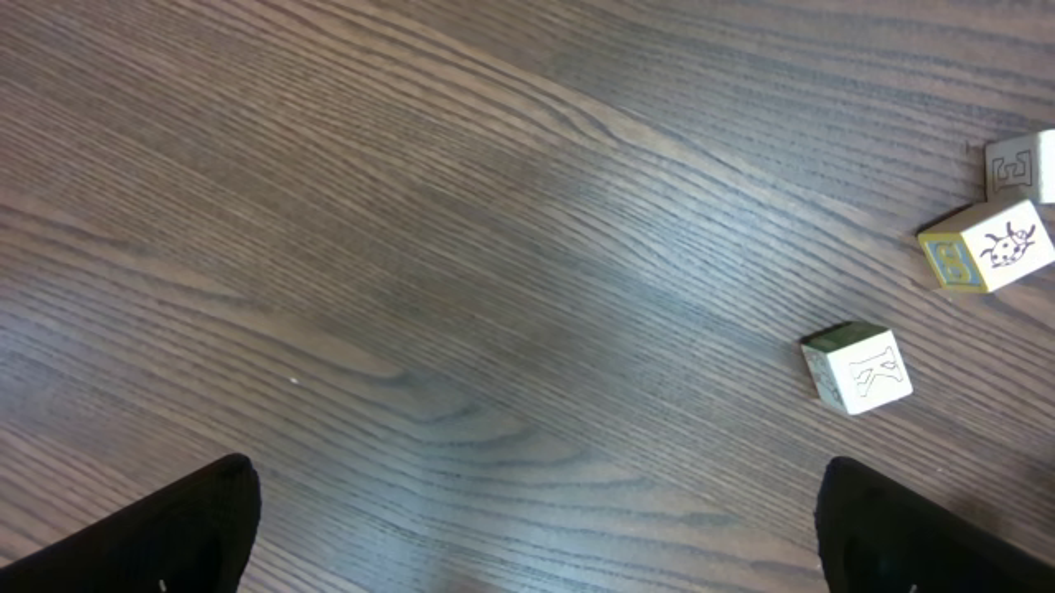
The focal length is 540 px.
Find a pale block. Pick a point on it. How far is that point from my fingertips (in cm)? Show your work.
Where the fingertips would meet: at (524, 487), depth: about 9.5 cm
Pale block: at (1019, 157), depth: about 23.1 cm
Ahead = object depth - fingertip depth = 23.1 - 9.5 = 13.6 cm
Right of the fingertips: about 21.5 cm
Down from the fingertips: about -9.5 cm
Distance = sqrt(ahead^2 + right^2 + down^2) = sqrt(13.6^2 + 21.5^2 + (-9.5)^2) = 27.2 cm
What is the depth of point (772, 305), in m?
0.26
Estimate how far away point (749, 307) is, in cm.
26.3
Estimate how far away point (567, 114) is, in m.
0.26
